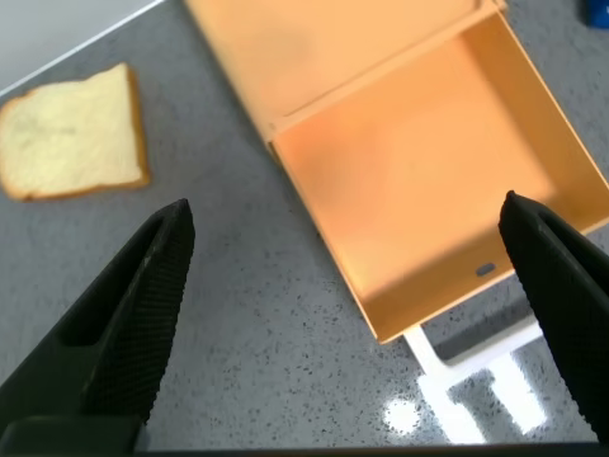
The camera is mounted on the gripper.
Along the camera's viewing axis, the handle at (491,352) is 30.1 cm out.
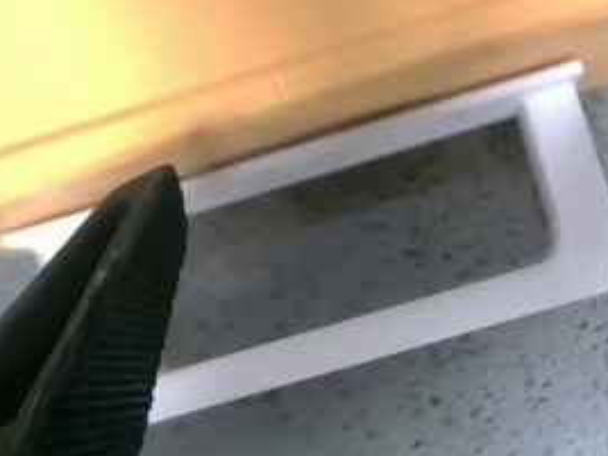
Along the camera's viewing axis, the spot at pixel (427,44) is 15.5 cm out.
